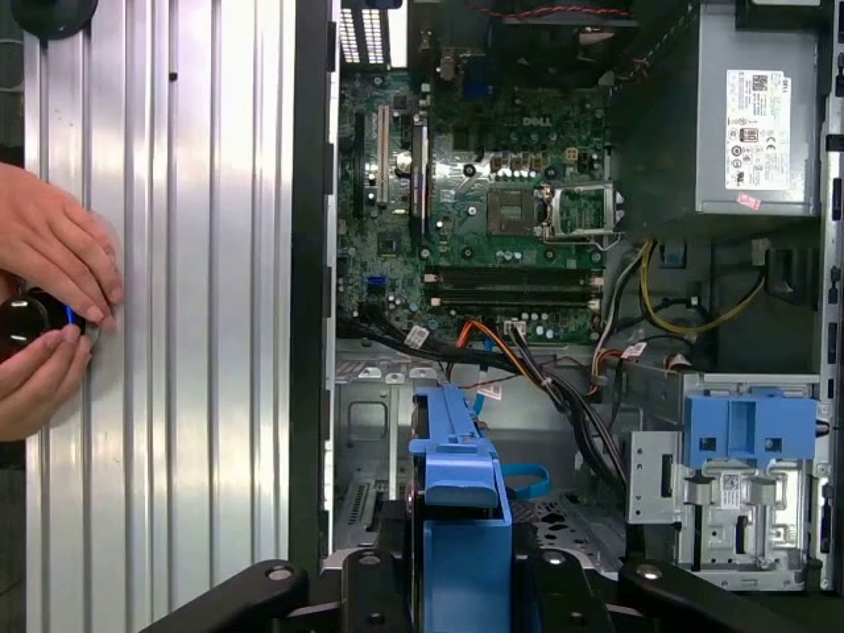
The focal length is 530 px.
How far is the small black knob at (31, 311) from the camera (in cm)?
46.2
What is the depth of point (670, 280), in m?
0.49
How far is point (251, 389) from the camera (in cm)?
49.6
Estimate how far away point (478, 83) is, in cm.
46.8
